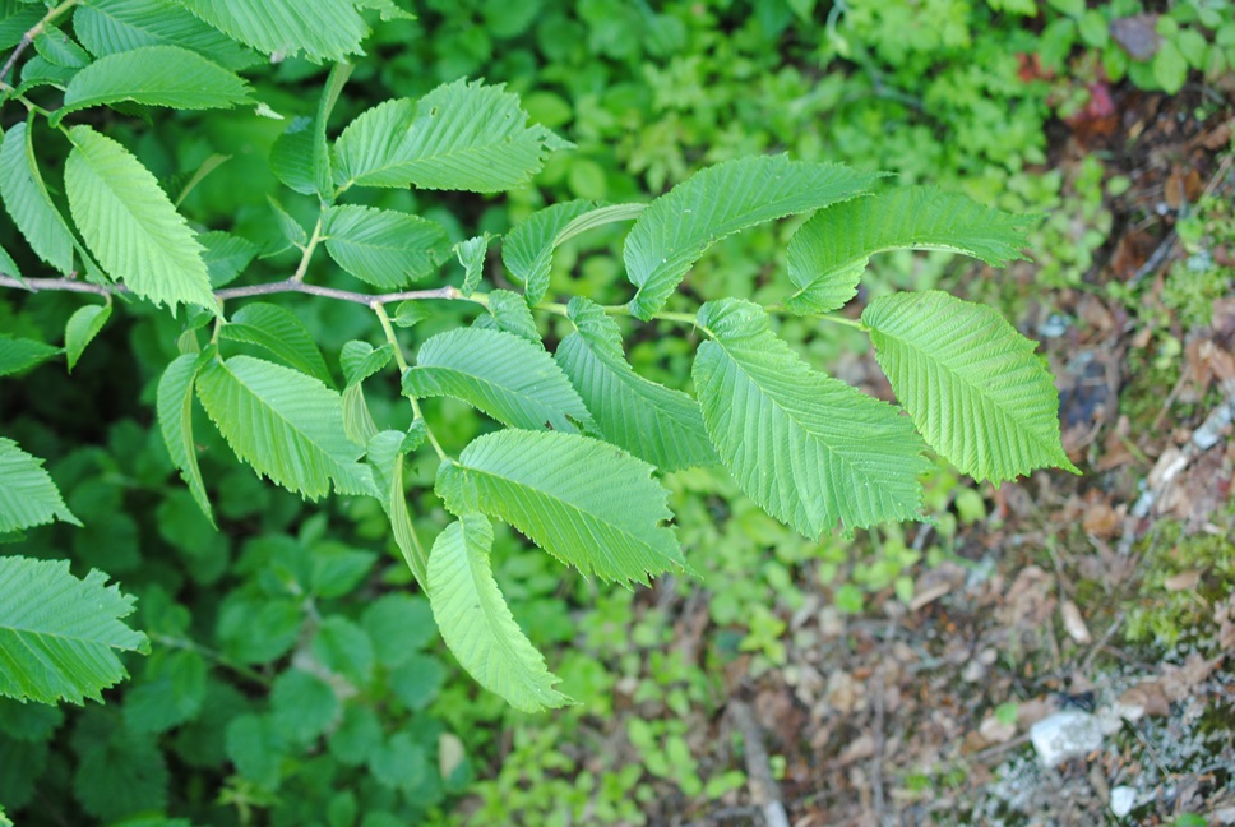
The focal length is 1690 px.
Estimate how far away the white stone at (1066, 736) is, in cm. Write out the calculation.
Endpoints: (1034, 748), (1099, 723)
Real size ≈ 3.5 cm
Size in pixels = √((1099 − 1034)² + (748 − 723)²) = 70 px
Depth = focal length × real size ÷ size in pixels = 1690 × 3.5 ÷ 70 = 84.5 cm
